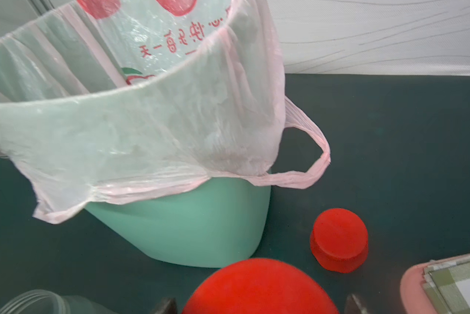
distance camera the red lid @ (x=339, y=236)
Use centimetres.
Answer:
That's 30.6 centimetres.
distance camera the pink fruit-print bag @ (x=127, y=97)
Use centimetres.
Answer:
That's 13.1 centimetres.
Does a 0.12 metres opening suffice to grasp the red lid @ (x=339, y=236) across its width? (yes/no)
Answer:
Yes
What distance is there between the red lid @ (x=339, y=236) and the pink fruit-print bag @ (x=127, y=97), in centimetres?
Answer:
Estimated: 26.7 centimetres.
